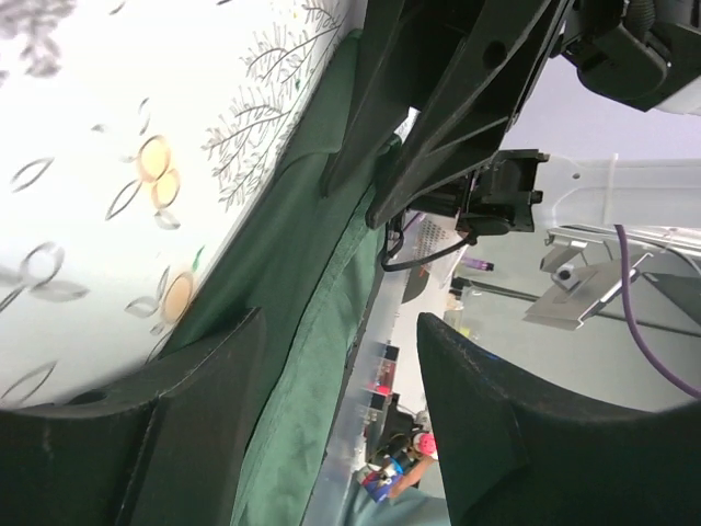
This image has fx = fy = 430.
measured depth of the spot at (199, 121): 4.0 inches
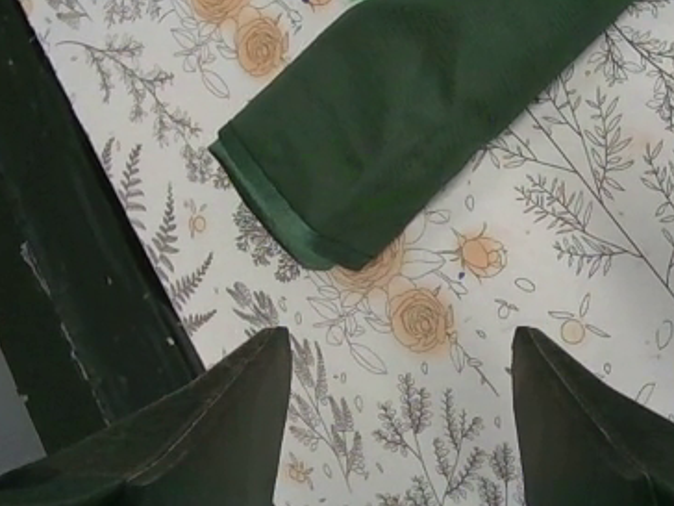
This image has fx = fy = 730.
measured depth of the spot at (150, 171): 14.9 inches
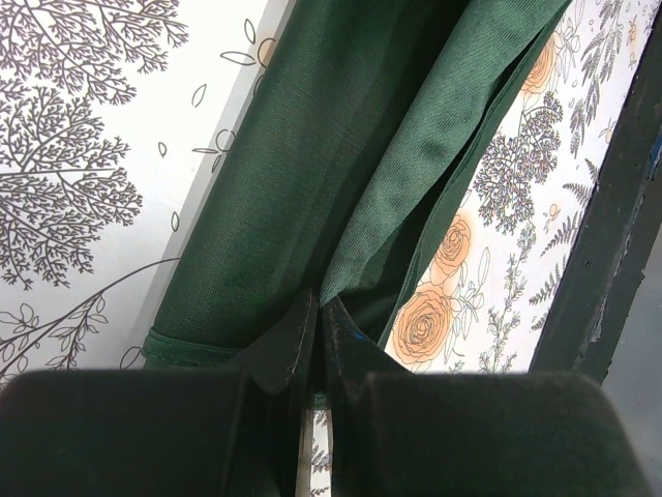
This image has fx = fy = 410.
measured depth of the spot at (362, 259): 5.5 inches
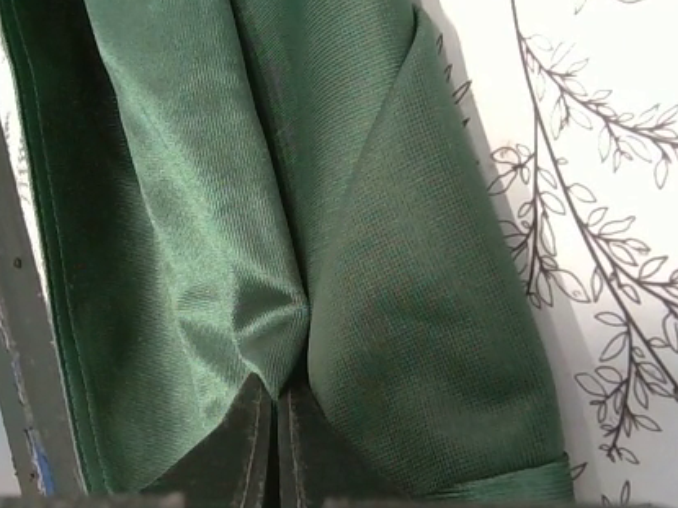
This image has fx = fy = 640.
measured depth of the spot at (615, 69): 3.7 inches
